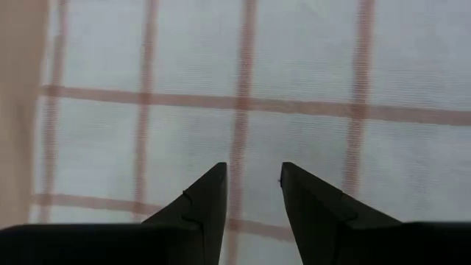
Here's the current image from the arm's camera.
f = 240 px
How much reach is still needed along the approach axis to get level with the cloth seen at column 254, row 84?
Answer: Looks like 3 cm.
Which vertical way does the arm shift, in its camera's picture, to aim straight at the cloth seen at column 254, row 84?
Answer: Up.
